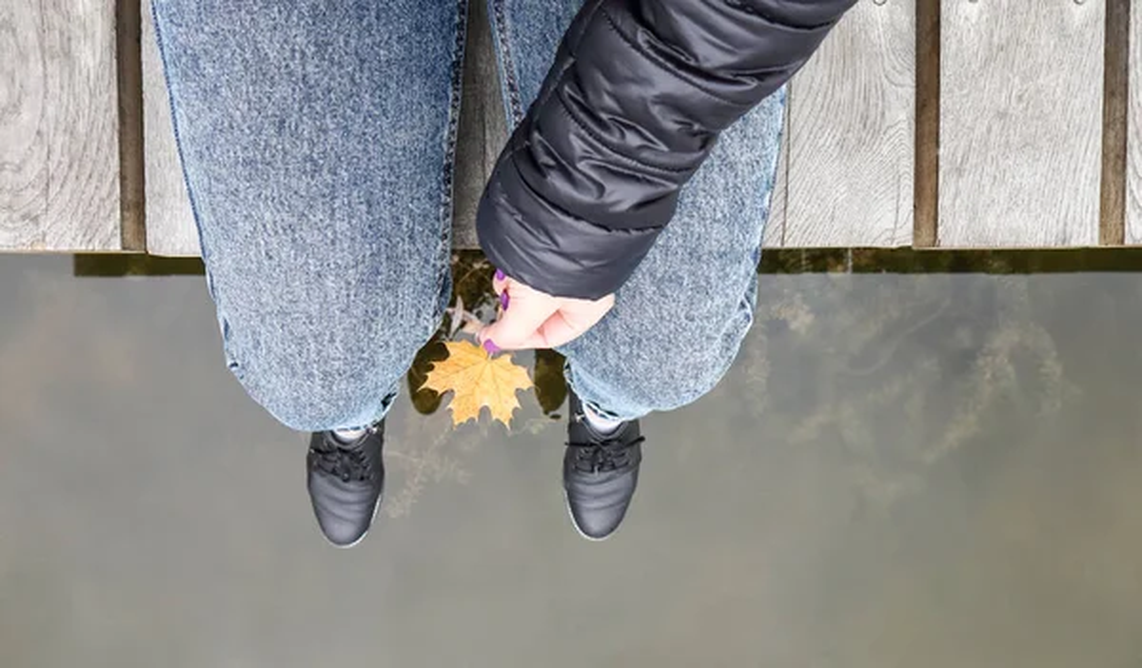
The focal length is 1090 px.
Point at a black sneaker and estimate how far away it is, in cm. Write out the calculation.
Pixel: (600, 472)
Edge pixels: (573, 392), (598, 539)
Size in pixels = sqrt((598 - 573)^2 + (539 - 392)^2) = 149 px
Actual size ≈ 18.5 cm
Depth = focal length * actual size / size in pixels = 1090 * 18.5 / 149 = 135.3 cm
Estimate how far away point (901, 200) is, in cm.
121.6
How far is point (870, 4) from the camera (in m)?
1.197
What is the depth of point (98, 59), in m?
1.189
